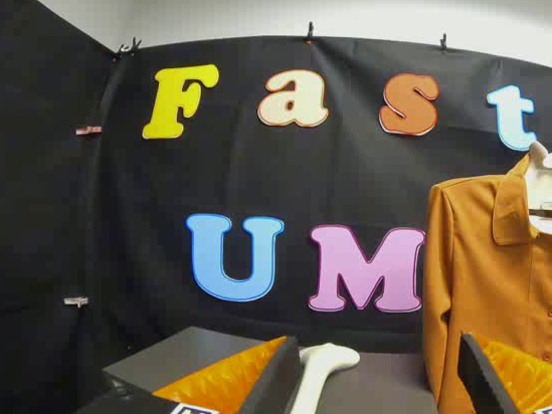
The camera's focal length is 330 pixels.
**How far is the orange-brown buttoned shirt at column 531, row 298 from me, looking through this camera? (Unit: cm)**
I'd estimate 37.3 cm.

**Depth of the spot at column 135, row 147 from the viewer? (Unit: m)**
I'd say 1.130 m.

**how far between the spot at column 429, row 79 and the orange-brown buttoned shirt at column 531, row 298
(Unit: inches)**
That's roughly 36.8 in.

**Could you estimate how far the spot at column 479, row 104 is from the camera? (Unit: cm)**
It's 93.8 cm away.

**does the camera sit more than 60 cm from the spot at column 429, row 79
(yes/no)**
Yes

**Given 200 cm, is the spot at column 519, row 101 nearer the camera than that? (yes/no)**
Yes

